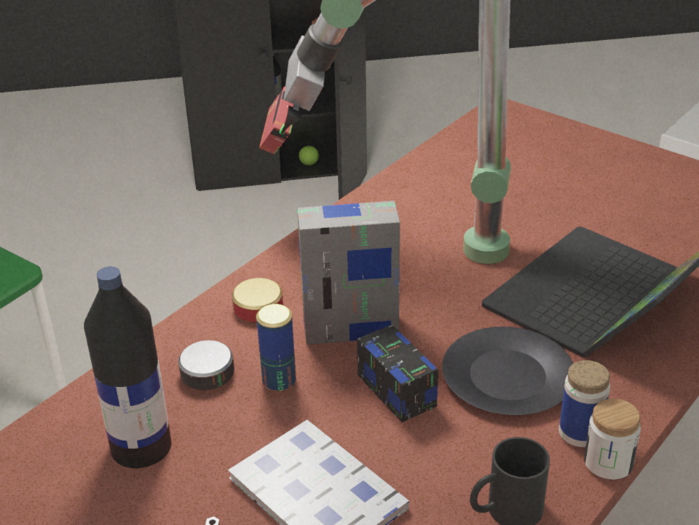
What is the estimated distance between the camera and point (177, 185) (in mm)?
3674

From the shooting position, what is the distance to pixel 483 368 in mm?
1643

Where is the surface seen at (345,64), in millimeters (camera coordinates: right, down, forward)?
(-12, -608, 3235)

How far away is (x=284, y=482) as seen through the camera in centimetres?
144.4

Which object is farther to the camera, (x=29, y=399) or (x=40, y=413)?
(x=29, y=399)

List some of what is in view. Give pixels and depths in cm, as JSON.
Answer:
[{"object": "mug", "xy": [512, 491], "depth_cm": 135.1}, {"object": "box", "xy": [349, 270], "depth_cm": 162.5}]

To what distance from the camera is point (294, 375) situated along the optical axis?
1615 mm

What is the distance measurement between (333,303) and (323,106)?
202.0 centimetres

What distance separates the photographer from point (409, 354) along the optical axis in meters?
1.566

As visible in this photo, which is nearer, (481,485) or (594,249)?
(481,485)

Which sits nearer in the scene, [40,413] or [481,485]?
[481,485]

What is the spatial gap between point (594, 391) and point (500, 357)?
24.3cm

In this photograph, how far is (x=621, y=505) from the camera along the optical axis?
2.470m

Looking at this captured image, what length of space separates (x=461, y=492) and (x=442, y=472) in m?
0.044

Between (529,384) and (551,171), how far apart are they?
0.648 m

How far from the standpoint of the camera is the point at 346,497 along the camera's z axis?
141.9 cm

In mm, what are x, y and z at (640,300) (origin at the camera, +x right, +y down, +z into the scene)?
(487, 64, 1761)

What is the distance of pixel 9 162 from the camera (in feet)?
12.547
